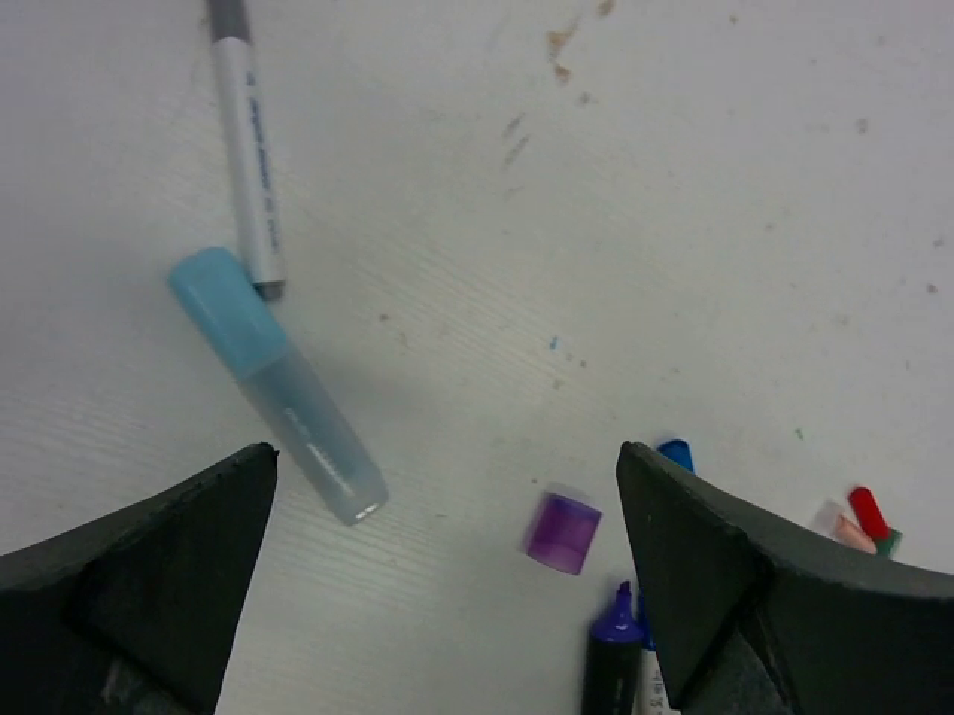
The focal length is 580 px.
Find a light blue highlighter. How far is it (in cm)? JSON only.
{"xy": [210, 283], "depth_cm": 20.0}
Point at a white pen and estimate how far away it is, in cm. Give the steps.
Pixel: (254, 192)
Endpoints: (227, 151), (265, 146)
Span in the image = sqrt((265 - 227)^2 + (151 - 146)^2) = 38 px
True span ≈ 1.4 cm
Distance = focal length * true span / span in the image = 580 * 1.4 / 38 = 21.4 cm
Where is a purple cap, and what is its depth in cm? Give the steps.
Pixel: (564, 529)
Endpoints: (550, 567), (574, 501)
Span in the image = sqrt((574 - 550)^2 + (567 - 501)^2) = 70 px
True span ≈ 3.2 cm
Distance = focal length * true span / span in the image = 580 * 3.2 / 70 = 26.5 cm
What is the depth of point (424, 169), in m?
0.238
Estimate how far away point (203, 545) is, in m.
0.108
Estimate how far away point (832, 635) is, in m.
0.065
